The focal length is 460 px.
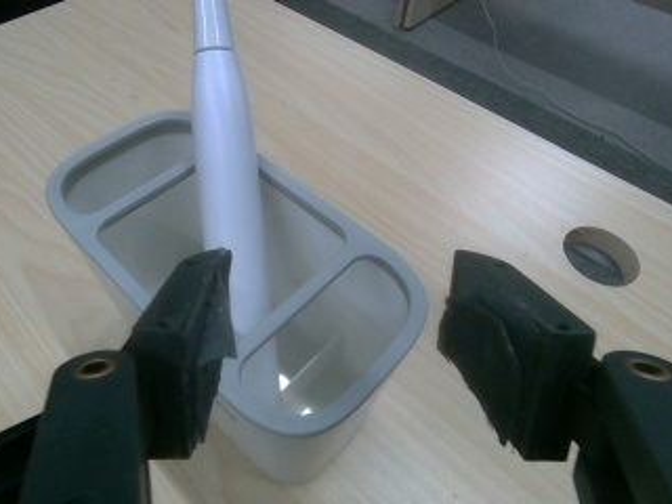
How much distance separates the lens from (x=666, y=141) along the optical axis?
1.25m

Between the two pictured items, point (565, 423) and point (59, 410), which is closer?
point (59, 410)

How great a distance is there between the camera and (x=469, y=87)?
1.31 m

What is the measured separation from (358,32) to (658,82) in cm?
88.3

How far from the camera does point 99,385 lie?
5.9cm

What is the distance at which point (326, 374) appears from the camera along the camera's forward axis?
0.715 ft

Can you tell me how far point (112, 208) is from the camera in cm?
16.5

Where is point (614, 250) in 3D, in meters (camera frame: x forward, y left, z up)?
(0.332, -0.191, 0.001)

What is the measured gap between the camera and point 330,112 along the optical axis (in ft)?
1.24

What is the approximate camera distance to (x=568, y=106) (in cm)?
130.0

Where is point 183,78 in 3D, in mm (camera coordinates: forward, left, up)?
(384, 132, 150)

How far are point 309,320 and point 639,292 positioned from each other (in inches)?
8.60

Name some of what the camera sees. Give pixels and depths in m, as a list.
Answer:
- grey holder (114, 276): 0.148 m
- white toothbrush (225, 179): 0.168 m

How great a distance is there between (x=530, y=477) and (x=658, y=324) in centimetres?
13.3

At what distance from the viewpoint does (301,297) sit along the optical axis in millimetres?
152

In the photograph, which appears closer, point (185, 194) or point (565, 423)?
point (565, 423)

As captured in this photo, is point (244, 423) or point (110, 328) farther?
point (110, 328)

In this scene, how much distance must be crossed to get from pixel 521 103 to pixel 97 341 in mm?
1303
